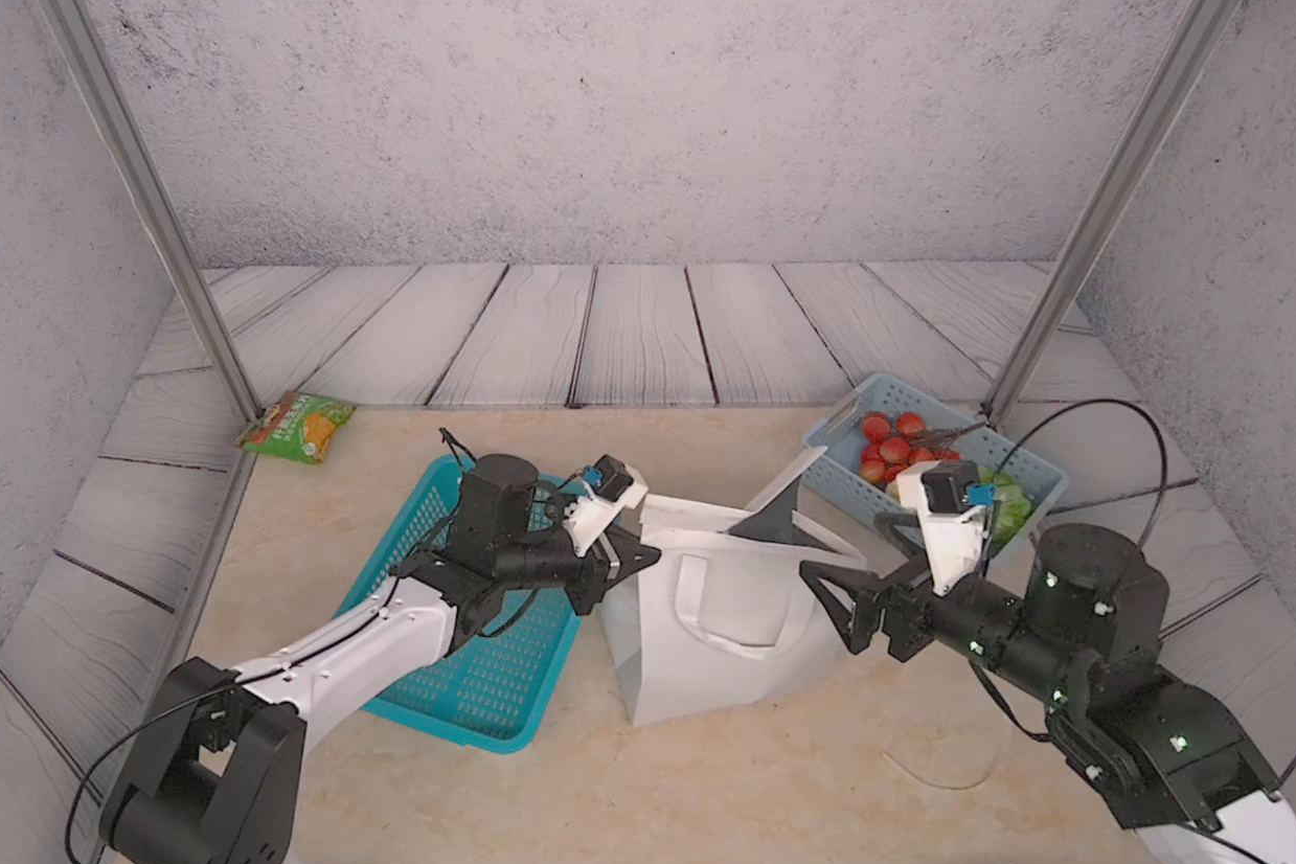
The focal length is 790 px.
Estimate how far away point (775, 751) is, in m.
0.892
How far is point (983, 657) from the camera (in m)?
0.551
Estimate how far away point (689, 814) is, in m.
0.848
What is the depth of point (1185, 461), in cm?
89.5
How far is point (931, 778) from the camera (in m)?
0.869
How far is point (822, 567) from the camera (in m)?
0.617
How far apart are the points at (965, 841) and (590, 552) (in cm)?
51.4
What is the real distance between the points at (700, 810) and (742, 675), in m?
0.156
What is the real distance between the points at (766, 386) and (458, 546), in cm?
71.4
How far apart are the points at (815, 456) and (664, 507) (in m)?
0.173
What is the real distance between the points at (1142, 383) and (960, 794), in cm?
54.2
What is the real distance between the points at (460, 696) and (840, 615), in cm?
49.8
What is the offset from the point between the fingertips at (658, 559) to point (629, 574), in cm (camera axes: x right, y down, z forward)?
-3.1, 1.4, -1.7
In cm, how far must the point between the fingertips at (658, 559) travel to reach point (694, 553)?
3.9
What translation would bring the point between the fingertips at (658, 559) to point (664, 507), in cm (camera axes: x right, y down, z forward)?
0.2, -5.4, -3.8
